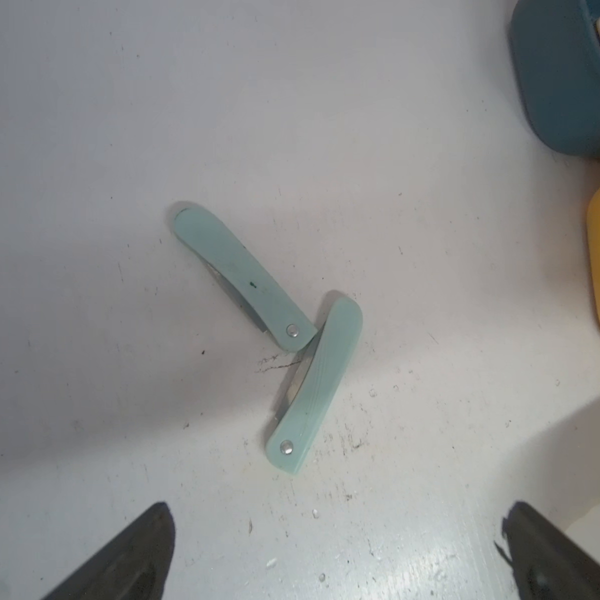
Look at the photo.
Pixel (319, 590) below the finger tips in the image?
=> Yes.
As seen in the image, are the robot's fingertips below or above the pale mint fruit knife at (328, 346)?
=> Below.
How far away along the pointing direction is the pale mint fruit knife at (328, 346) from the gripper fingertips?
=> Approximately 11.0 centimetres.
